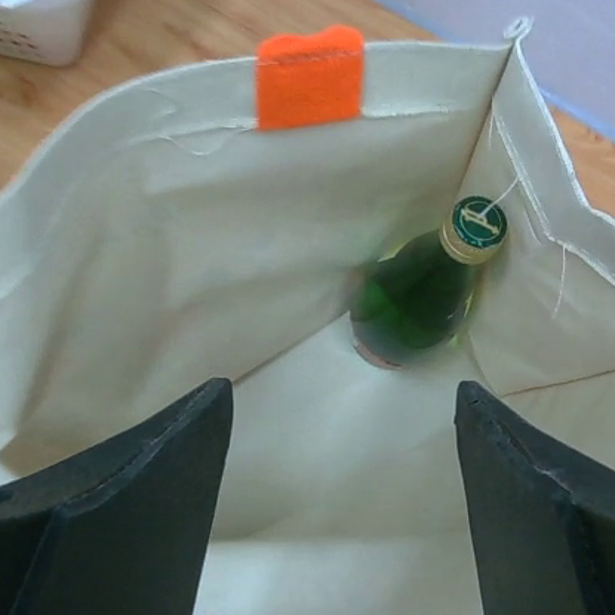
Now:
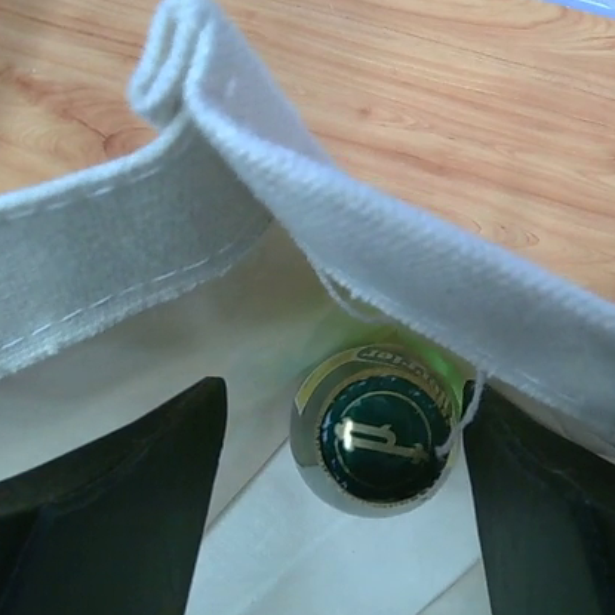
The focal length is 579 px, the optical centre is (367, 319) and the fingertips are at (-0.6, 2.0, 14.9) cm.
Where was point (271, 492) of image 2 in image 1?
[316, 351]
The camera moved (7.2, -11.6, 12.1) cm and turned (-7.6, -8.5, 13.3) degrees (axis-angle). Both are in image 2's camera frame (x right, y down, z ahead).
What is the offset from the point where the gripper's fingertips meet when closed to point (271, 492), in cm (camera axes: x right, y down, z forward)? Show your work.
Same point in image 1: (316, 351)
Lens distortion: small
Without the rotation = (316, 351) rotated by (7.6, 8.5, -13.3) degrees = (401, 276)
Shift in y = 276 - 492 = -216 px
Pixels from centre = 276 - 319 = -43 px
Depth = (focal length * move down - pixels from centre * move ahead) / shift = (579 * (-11.6) - (-43) * 12.1) / (-216) = (-6716.4 - (-520.3)) / (-216) = -6196.1 / (-216) = 28.7 cm
Right of the camera = (x - centre x) * depth / focal length = (271 - 367) * 28.7 / 579 = -4.8 cm
Down from the camera = (y - centre y) * depth / focal length = (492 - 319) * 28.7 / 579 = 8.6 cm
Offset = (right, down, depth) - fingertips = (-4.8, 8.6, 28.7) - (-0.6, 2.0, 14.9) = (-4.2, 6.6, 13.8) cm
Would the fingertips close on that exact spot? no
